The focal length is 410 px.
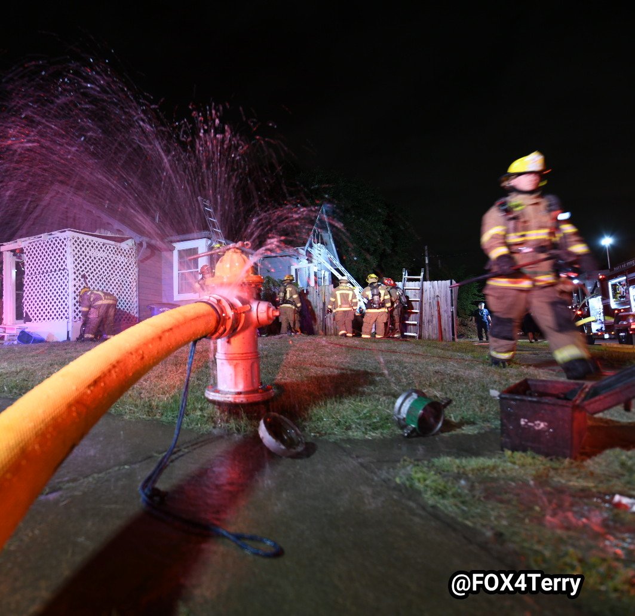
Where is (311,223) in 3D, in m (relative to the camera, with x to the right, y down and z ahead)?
(-0.38, -5.32, 25.69)

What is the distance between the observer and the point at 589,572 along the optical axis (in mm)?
1414

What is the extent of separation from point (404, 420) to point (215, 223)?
692 inches

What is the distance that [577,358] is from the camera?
3.62 meters

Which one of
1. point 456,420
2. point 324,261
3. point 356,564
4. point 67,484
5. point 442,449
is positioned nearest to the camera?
point 356,564

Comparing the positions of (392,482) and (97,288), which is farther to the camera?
(97,288)

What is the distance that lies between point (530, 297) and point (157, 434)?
11.7 ft

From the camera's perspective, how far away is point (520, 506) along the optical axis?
6.20 ft

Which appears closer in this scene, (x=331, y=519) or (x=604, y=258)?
(x=331, y=519)

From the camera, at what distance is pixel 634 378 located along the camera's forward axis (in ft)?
7.73

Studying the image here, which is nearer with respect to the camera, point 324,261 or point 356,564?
point 356,564

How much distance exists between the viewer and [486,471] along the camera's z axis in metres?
2.32

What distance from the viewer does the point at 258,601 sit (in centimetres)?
131

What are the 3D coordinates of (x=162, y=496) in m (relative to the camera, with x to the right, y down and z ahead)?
(-0.76, 0.92, 1.98)

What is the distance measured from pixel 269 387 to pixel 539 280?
8.99 feet

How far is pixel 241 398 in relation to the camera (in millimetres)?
3199

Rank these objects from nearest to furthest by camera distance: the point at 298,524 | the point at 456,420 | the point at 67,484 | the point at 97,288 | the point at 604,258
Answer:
1. the point at 298,524
2. the point at 67,484
3. the point at 456,420
4. the point at 97,288
5. the point at 604,258

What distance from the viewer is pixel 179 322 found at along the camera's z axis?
2.23 meters

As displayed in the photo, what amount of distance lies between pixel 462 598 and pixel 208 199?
20540 mm

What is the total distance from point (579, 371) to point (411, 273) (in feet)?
99.2

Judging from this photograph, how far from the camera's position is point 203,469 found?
240cm

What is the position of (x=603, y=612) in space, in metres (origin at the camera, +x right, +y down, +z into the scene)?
(0.88, 0.94, 1.25)

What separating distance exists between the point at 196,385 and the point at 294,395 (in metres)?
1.17
